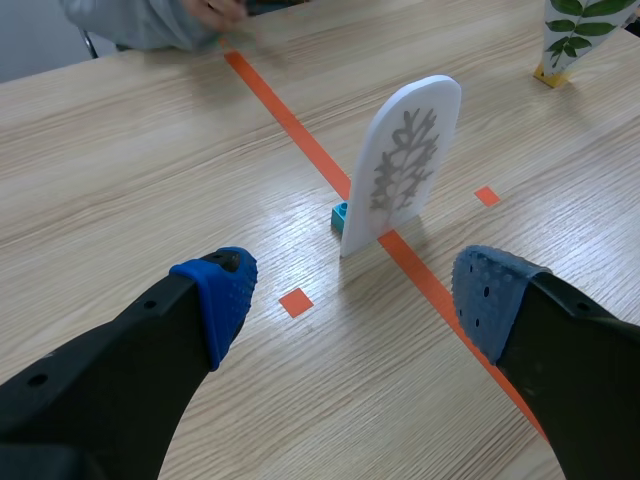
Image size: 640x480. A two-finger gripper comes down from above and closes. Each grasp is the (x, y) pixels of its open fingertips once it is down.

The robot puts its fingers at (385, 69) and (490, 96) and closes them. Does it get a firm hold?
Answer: No

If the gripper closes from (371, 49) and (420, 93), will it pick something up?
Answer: No

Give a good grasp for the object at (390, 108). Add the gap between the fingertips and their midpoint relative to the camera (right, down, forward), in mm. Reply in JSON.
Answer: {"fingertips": [[355, 147], [463, 106]], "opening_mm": 83, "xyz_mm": [55, -76, 245]}

